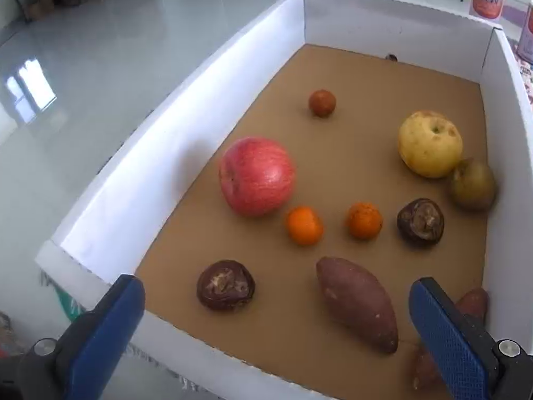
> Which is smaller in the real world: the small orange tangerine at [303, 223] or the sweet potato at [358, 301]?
small orange tangerine
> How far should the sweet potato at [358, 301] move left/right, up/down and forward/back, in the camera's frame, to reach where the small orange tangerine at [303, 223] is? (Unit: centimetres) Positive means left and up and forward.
(3.4, 4.9, 4.8)
